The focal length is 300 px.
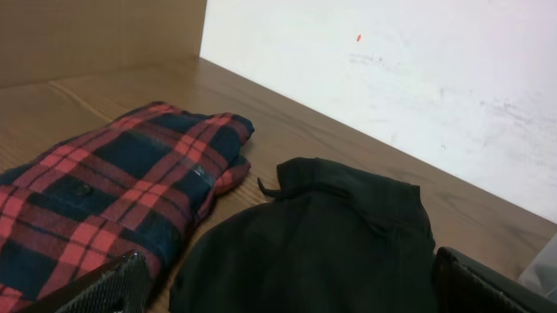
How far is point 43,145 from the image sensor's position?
34.4 centimetres

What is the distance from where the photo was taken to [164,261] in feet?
0.747

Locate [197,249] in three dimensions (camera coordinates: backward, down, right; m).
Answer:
(-0.254, 0.079, -0.069)

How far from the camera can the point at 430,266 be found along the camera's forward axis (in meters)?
0.277

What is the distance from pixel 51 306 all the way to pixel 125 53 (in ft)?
1.926

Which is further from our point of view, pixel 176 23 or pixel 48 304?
pixel 176 23

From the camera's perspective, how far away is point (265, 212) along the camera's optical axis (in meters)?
0.297

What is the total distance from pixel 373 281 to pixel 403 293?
2.6 cm

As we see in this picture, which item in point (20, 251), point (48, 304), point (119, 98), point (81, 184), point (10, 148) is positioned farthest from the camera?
point (119, 98)

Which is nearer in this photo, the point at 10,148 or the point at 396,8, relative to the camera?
the point at 10,148

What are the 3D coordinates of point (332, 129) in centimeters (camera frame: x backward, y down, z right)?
(-58.7, -5.2, 10.6)

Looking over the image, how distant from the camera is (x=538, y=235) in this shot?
0.468 metres

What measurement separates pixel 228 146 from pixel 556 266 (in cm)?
39.9

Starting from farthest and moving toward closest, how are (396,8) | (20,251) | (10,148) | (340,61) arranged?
(340,61)
(396,8)
(10,148)
(20,251)

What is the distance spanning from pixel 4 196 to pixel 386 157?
52.5 cm

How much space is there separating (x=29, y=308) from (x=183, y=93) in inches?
20.45

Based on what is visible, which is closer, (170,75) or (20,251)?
(20,251)

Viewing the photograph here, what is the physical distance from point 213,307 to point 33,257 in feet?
0.422

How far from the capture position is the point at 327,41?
23.30 inches

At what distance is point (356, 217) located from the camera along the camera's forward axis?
30.9 centimetres

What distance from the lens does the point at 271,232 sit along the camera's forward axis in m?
0.273

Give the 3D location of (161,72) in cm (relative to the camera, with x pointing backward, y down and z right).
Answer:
(-59.9, -16.8, -23.3)

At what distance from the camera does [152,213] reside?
0.238 metres
